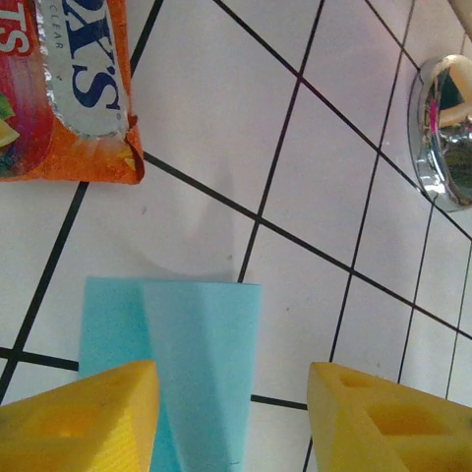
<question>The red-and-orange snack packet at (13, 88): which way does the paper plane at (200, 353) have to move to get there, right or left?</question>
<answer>left</answer>
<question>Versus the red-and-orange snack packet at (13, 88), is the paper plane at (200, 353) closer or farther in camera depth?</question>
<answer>farther</answer>
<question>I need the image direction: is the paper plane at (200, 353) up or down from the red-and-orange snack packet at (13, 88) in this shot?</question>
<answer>down</answer>
